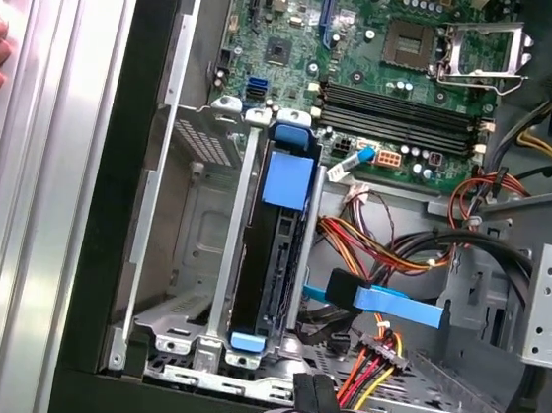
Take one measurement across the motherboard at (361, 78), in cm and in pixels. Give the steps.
Physical span ≈ 24.6 cm
Opposite edges: (219, 57), (495, 99)
Span in the image = √((495 − 219)² + (99 − 57)²) = 279 px
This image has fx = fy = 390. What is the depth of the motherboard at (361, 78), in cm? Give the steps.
Distance from the camera = focal length × physical span ÷ span in the image = 390 × 24.6 ÷ 279 = 34.4 cm
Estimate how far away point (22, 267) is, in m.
0.350
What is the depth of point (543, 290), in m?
0.195
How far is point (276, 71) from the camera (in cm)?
34.0
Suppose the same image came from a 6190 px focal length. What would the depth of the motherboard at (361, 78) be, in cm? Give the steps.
Distance from the camera = focal length × physical span ÷ span in the image = 6190 × 24.6 ÷ 279 = 545.8 cm
